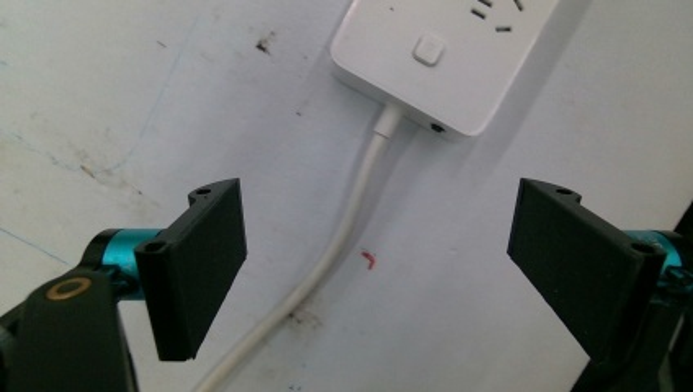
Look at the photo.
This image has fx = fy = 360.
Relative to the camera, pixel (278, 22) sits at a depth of twenty centimetres.
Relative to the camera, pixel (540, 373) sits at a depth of twenty-one centimetres.
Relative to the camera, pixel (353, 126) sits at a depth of twenty centimetres.
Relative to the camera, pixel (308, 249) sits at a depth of twenty-one centimetres.
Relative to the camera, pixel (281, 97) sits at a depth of twenty centimetres.
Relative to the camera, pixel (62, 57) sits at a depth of twenty centimetres.
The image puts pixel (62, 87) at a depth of twenty centimetres.
